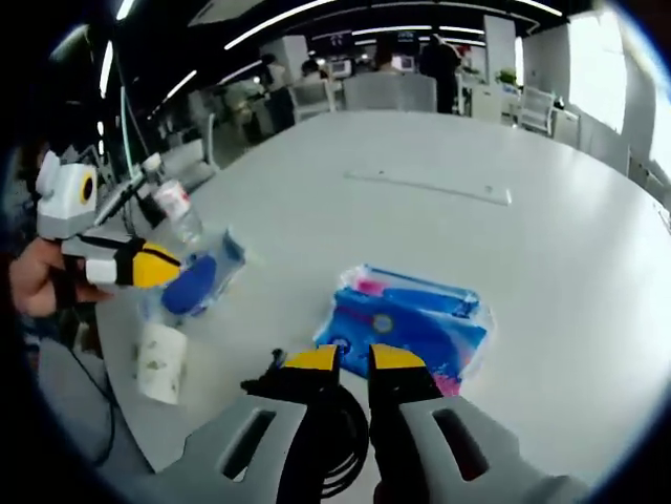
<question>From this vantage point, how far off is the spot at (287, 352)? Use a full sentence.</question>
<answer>The z-distance from the camera to the spot at (287, 352) is 18.7 centimeters.</answer>
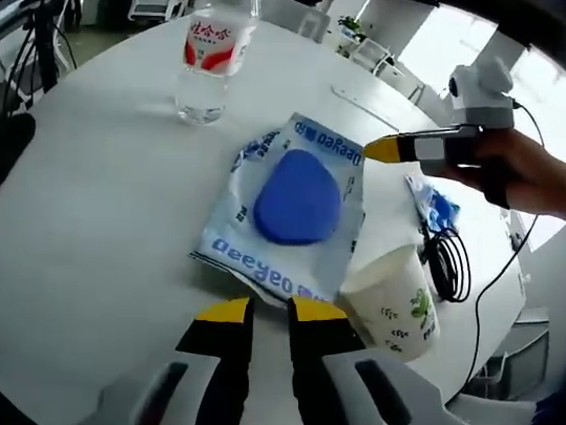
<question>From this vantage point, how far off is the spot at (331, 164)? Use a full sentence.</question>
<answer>The z-distance from the camera to the spot at (331, 164) is 24.5 centimeters.</answer>
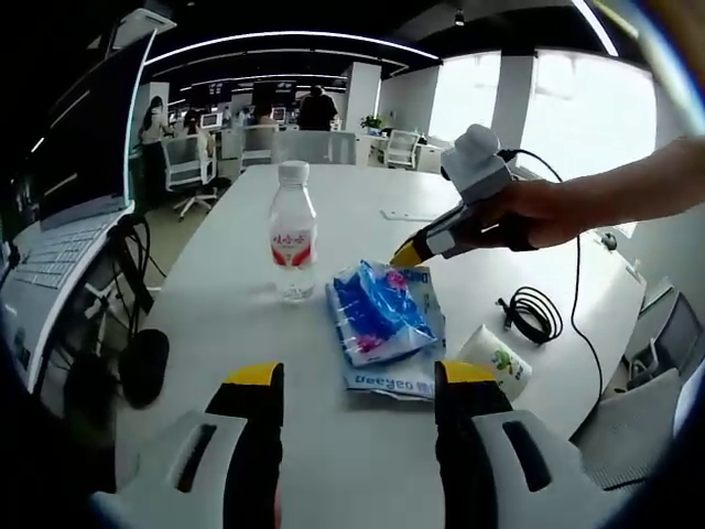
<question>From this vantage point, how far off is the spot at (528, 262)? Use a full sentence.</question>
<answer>The z-distance from the camera to the spot at (528, 262) is 48.1 centimeters.</answer>
